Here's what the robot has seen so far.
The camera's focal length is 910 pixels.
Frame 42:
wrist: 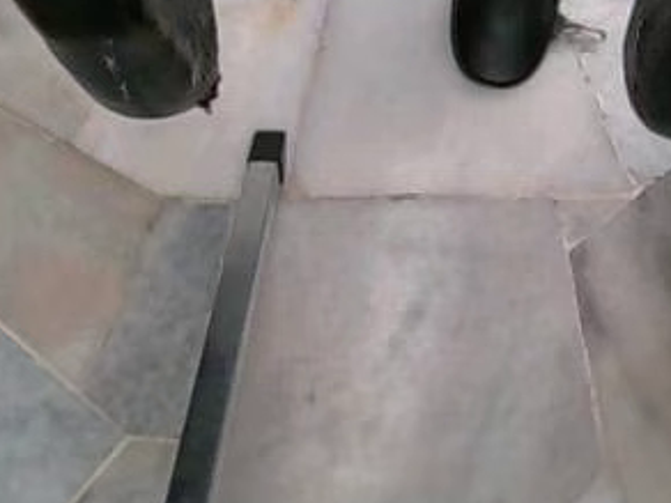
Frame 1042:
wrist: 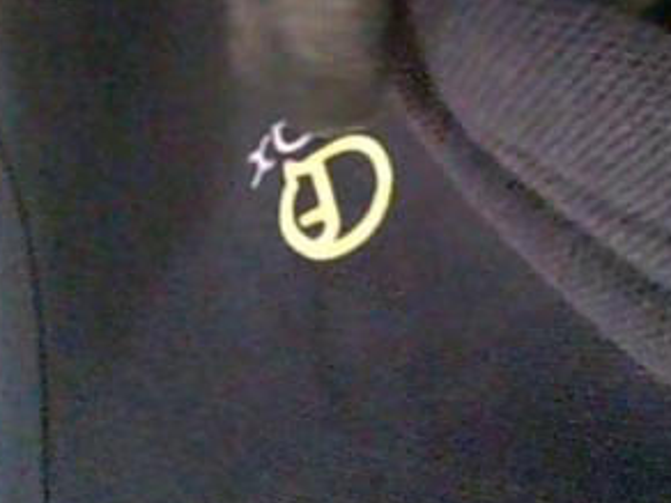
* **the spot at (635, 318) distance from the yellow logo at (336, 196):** 7 cm
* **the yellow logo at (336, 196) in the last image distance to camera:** 14 cm
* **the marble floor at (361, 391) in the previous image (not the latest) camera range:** 66 cm
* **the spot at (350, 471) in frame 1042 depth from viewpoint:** 12 cm
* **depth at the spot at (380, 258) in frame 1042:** 12 cm
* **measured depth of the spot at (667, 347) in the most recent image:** 7 cm
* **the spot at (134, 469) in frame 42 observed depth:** 67 cm
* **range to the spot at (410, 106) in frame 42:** 63 cm
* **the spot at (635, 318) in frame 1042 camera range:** 7 cm
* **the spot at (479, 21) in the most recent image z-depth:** 6 cm
